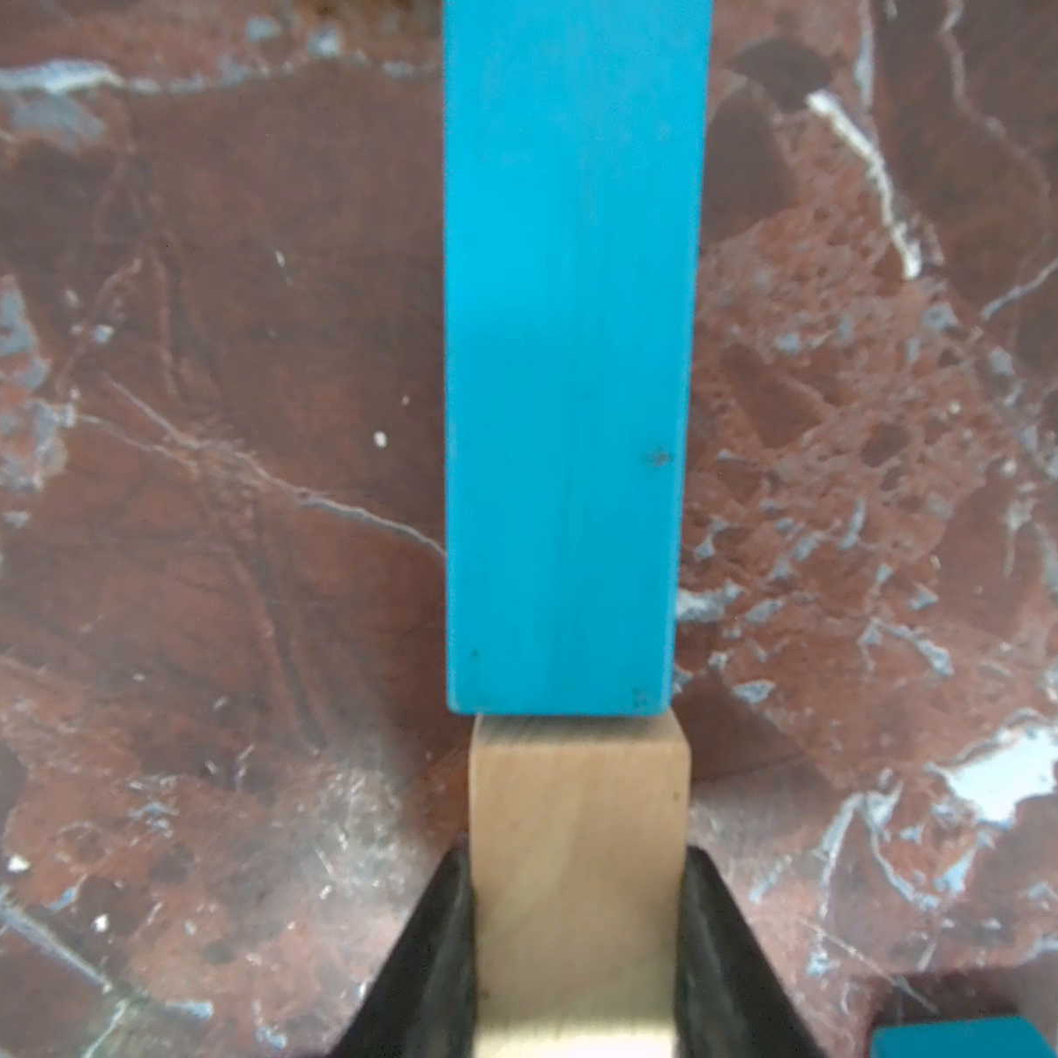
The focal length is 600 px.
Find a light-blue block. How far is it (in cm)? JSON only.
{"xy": [575, 85], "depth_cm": 6.5}
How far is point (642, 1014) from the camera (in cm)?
8.4
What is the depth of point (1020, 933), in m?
0.105
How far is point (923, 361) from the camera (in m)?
0.087
